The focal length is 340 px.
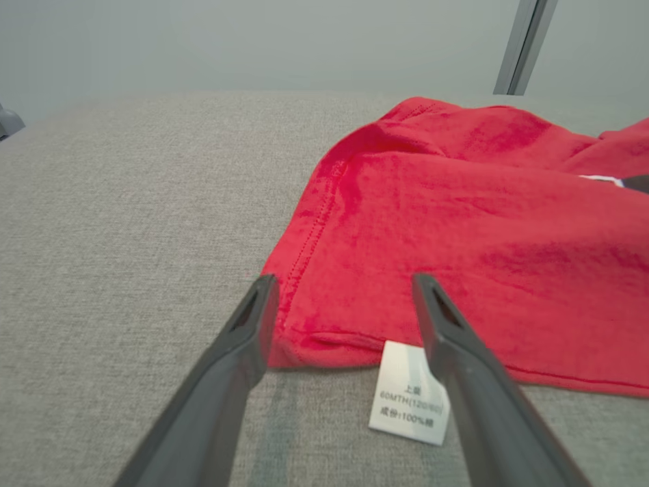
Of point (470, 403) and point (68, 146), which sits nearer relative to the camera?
point (470, 403)

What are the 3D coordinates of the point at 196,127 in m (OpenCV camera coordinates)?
(-0.105, -0.096, 0.290)

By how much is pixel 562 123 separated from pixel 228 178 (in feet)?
0.94

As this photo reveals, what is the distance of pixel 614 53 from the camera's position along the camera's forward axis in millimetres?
562

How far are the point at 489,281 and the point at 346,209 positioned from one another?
0.267 ft

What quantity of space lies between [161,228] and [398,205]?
0.13 meters

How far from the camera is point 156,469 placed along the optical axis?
0.05 meters

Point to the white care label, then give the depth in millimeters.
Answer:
(409, 394), 115 millimeters

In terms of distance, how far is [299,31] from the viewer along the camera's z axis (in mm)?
585

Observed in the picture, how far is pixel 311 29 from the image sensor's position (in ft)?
1.91

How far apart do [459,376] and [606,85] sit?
81.6 centimetres

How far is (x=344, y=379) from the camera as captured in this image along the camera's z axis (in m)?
0.13

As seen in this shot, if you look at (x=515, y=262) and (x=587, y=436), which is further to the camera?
(x=515, y=262)

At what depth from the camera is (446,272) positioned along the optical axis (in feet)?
0.47

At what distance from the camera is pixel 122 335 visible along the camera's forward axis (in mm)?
146

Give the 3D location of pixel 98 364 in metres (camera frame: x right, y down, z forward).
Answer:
(-0.091, 0.049, 0.138)

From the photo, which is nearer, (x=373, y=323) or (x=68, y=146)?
(x=373, y=323)

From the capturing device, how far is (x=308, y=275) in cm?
15.7
